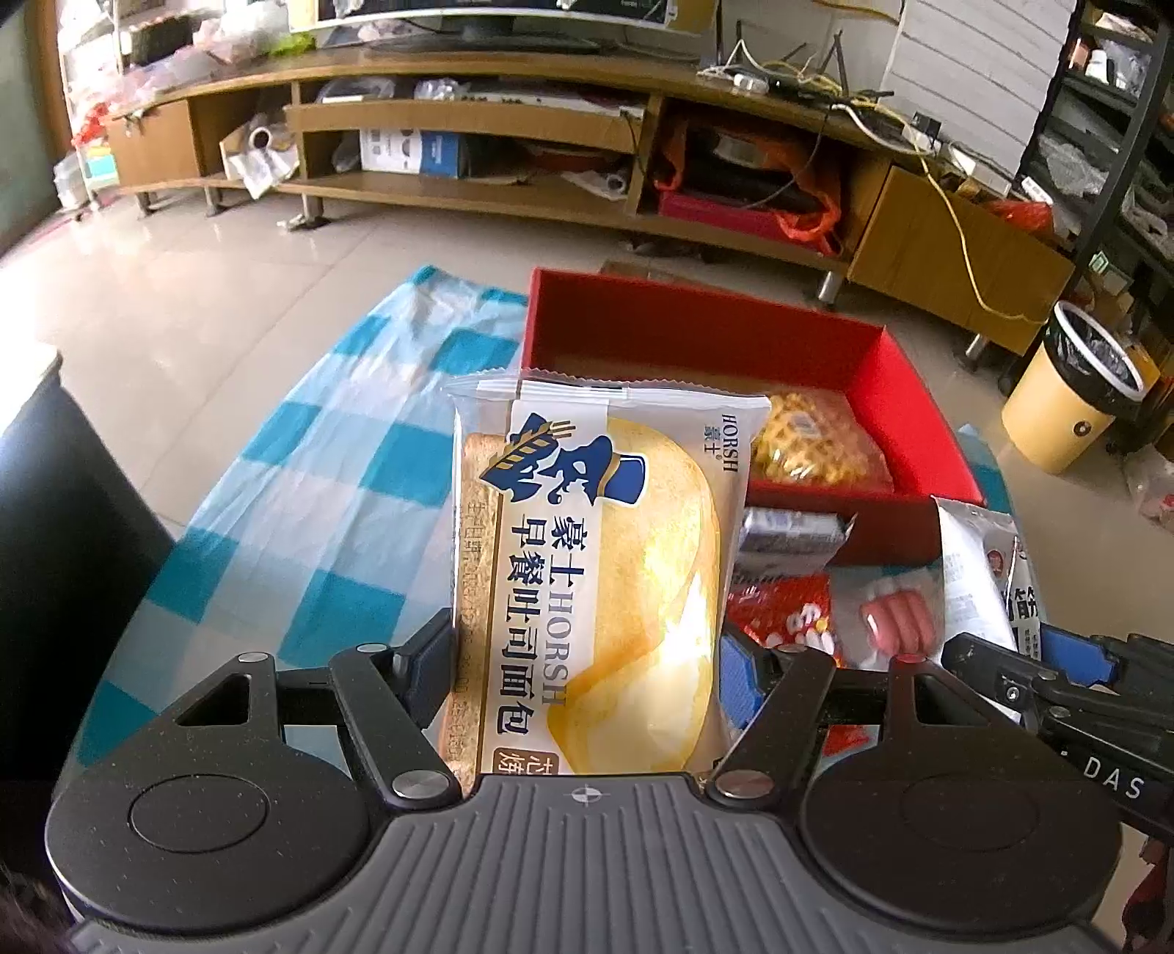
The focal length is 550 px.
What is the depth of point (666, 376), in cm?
39.8
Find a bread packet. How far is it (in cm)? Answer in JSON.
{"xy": [601, 498], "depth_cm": 14.2}
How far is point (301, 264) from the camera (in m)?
0.915
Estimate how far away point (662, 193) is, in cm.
85.3
